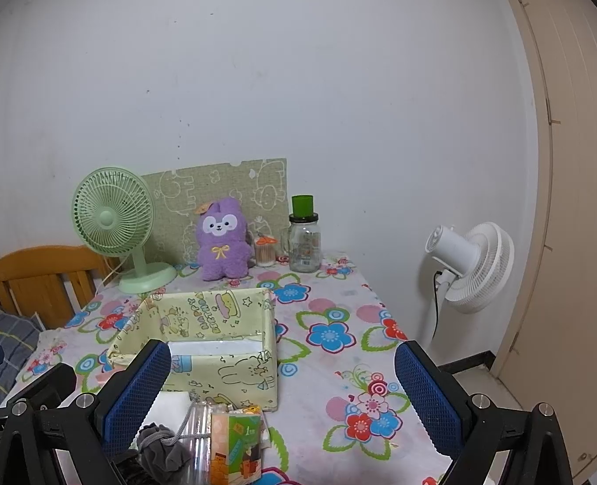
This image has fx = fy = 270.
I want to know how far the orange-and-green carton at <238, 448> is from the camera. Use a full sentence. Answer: The range from the camera to the orange-and-green carton at <238, 448> is 0.177 m.
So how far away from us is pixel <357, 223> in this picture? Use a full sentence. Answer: The depth of pixel <357, 223> is 0.805 m.
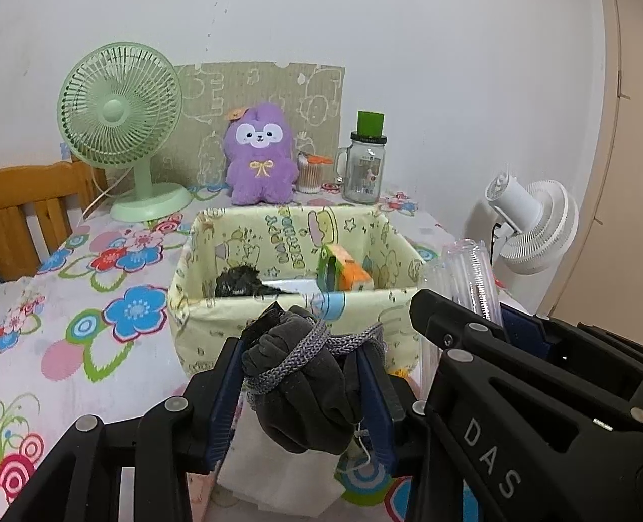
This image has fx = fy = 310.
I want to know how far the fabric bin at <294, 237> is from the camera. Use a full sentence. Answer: The range from the camera to the fabric bin at <294, 237> is 0.328 m.
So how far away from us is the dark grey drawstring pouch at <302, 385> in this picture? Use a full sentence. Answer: The depth of the dark grey drawstring pouch at <302, 385> is 0.102 m.
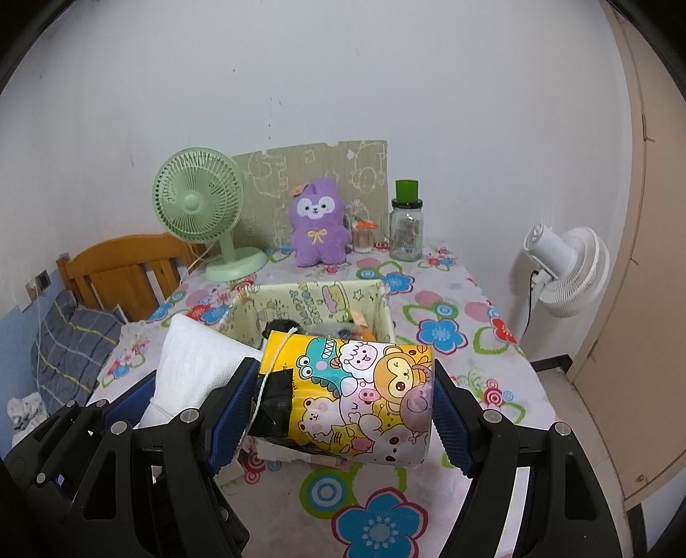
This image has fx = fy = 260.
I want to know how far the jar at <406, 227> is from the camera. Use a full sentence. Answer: The range from the camera to the jar at <406, 227> is 0.566 m.
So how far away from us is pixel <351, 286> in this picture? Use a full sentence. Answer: The depth of pixel <351, 286> is 0.344 m.
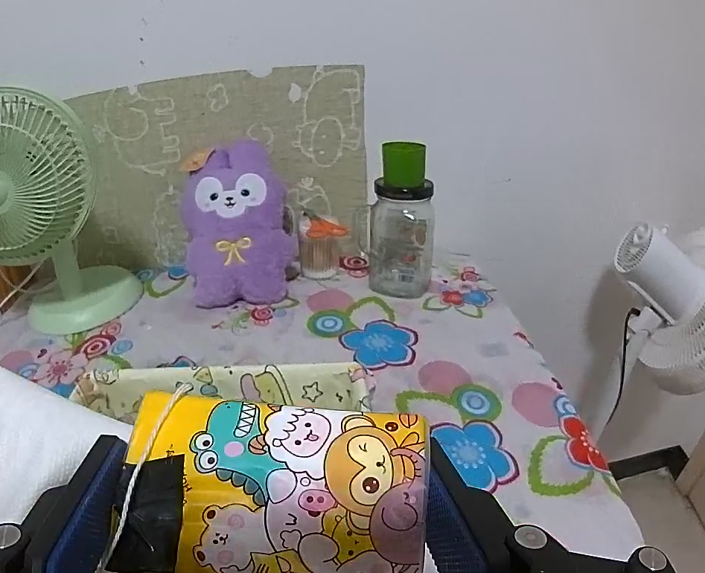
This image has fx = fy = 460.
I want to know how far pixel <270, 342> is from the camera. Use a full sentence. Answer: The range from the camera to pixel <270, 342> is 0.489 m.
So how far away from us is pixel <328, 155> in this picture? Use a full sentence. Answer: The depth of pixel <328, 155> is 0.632 m.
